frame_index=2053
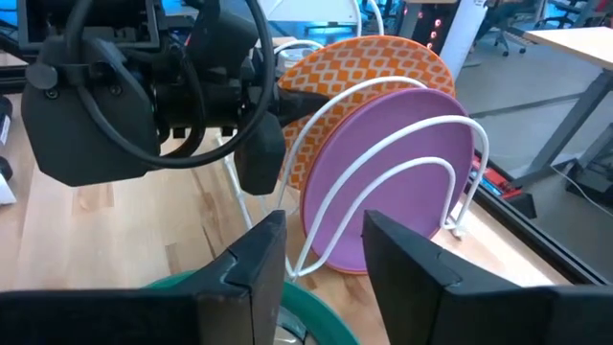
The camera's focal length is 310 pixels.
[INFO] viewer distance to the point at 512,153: 209.3 centimetres
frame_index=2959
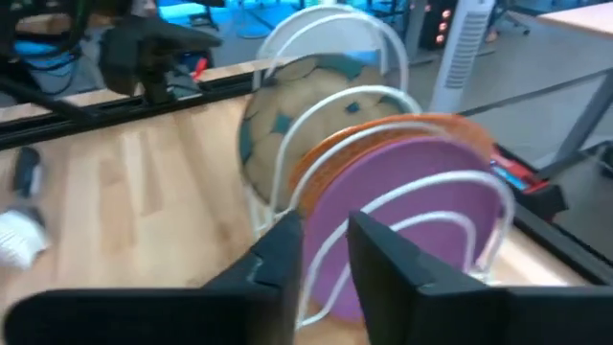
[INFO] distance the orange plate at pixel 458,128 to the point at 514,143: 212.8 centimetres
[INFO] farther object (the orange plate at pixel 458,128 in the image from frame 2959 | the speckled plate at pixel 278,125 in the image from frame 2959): the speckled plate
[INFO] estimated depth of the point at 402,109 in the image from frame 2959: 33.5 centimetres
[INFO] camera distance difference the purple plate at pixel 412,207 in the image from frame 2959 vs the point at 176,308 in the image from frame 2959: 22.3 centimetres
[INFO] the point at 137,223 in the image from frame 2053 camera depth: 35.5 centimetres
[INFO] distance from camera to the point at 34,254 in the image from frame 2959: 37.4 centimetres
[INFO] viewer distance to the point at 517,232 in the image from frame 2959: 40.5 centimetres
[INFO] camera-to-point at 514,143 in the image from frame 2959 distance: 199.9 centimetres
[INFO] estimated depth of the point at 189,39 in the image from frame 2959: 31.0 centimetres
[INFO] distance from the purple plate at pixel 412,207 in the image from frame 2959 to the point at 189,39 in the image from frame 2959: 26.6 centimetres
